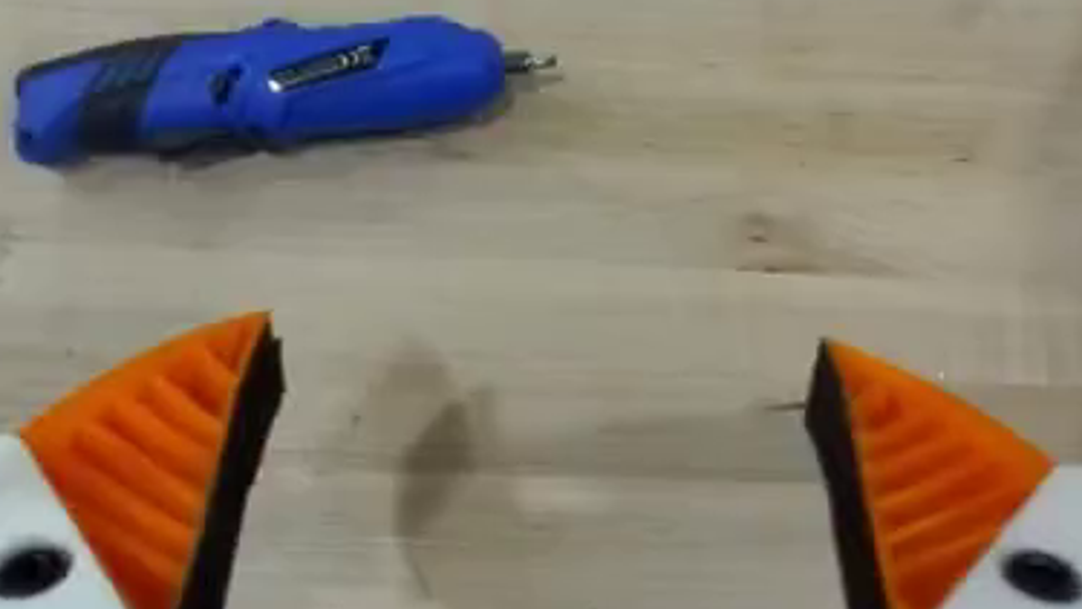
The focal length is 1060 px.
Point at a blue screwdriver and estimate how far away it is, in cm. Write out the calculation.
Pixel: (278, 85)
Opposite edges: (18, 104), (553, 64)
Span in the image = √((553 - 18)² + (104 - 64)²) = 536 px
Real span ≈ 22.9 cm
Depth = focal length × real span / span in the image = 1060 × 22.9 / 536 = 45.3 cm
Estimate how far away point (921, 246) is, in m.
0.481
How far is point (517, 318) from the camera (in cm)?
46.3
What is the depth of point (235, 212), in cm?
46.7
